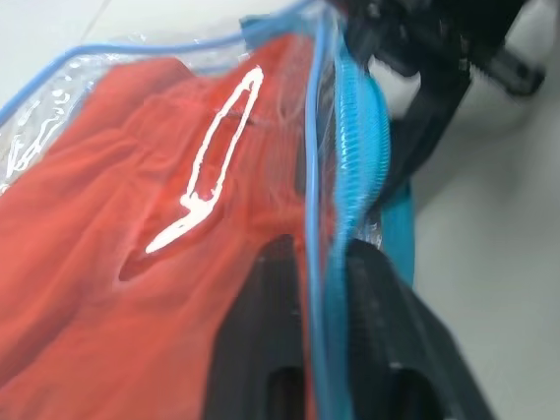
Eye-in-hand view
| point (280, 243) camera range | 7.8 cm |
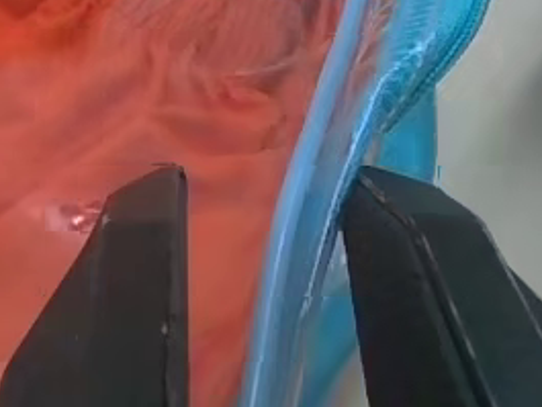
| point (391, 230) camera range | 8.1 cm |
